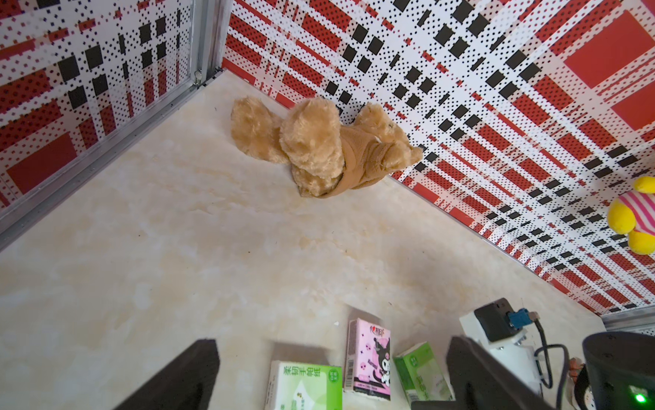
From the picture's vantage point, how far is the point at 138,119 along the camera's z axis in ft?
1.30

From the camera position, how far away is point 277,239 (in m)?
0.35

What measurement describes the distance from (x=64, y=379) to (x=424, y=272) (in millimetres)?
459

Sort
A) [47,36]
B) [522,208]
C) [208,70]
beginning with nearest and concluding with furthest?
[47,36]
[208,70]
[522,208]

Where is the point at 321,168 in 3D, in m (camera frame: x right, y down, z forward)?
(-0.007, -0.042, 0.306)

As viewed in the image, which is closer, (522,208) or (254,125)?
(254,125)

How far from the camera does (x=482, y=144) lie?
0.50 metres

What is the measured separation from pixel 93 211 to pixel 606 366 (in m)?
0.47

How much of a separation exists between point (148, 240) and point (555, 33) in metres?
0.59

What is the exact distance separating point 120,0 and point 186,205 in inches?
8.64

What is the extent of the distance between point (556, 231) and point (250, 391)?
725mm

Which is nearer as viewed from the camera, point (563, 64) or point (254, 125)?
point (254, 125)

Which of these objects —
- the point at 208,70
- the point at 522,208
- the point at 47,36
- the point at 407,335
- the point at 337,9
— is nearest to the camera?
the point at 47,36

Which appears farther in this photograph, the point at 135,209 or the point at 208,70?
the point at 208,70

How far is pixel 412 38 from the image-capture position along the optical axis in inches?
15.91

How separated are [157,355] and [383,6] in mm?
502

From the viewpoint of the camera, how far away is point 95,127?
335 millimetres

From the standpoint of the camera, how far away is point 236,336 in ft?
0.88

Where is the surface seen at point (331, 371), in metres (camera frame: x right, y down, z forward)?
(0.004, 0.167, 0.269)

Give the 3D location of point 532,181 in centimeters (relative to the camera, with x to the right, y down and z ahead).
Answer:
(43.5, -4.6, 52.6)

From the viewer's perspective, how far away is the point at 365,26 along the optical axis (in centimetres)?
40.8

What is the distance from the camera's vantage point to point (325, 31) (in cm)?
42.7

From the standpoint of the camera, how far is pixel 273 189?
1.274ft
